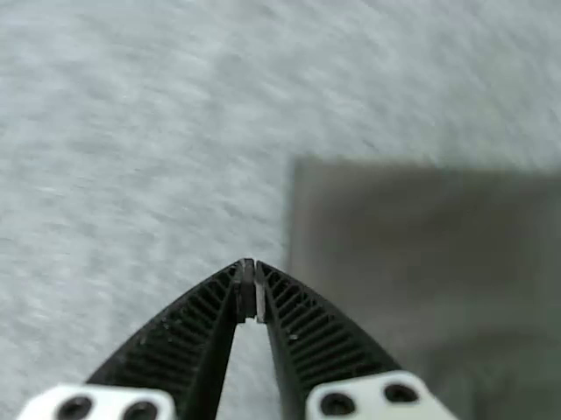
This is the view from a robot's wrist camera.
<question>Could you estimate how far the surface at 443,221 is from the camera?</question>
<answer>Close to 8.4in.</answer>
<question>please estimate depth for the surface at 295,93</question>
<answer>It's roughly 8.2in from the lens.</answer>
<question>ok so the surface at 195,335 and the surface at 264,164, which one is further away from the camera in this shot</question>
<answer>My answer is the surface at 264,164.</answer>
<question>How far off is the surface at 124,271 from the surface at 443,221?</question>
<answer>It's about 6.7in.</answer>
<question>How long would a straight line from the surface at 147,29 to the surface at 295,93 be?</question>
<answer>That's roughly 3.2in.</answer>
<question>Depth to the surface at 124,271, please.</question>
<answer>Its depth is about 8.2in.</answer>
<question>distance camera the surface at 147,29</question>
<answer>8.1in, roughly.</answer>
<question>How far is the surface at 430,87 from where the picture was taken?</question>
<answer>Maybe 8.3in.</answer>
